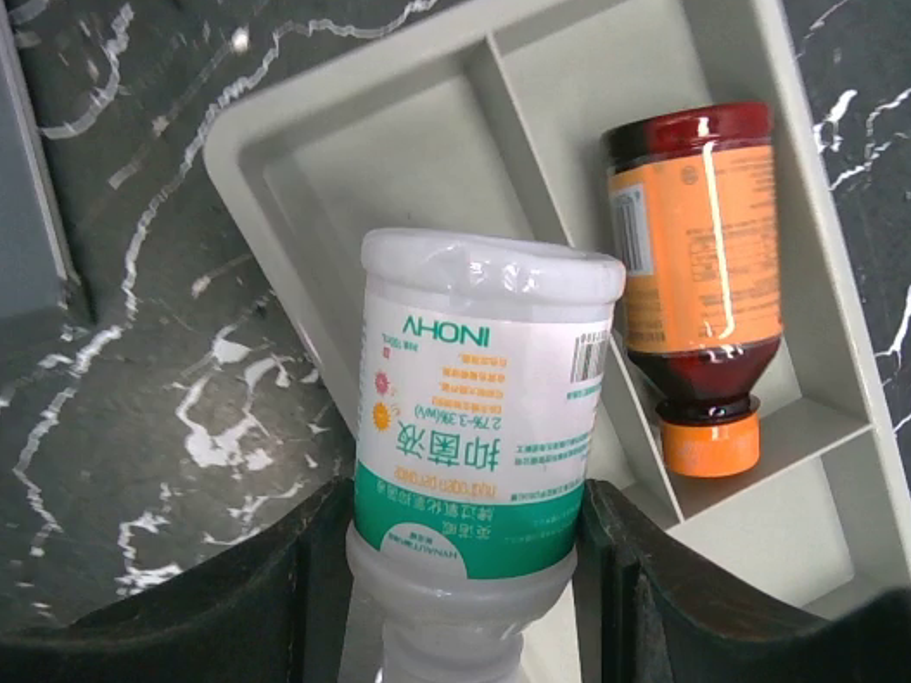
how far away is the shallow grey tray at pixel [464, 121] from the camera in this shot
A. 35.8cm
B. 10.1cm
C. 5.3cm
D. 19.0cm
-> D
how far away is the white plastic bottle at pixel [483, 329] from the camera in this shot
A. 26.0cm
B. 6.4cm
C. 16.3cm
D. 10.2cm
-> D
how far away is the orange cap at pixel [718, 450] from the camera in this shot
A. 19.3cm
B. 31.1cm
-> A
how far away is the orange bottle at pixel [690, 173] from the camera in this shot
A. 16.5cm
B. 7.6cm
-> A
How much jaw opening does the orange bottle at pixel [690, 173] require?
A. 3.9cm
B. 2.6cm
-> A
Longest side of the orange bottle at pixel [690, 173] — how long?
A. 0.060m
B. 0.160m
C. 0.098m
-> C
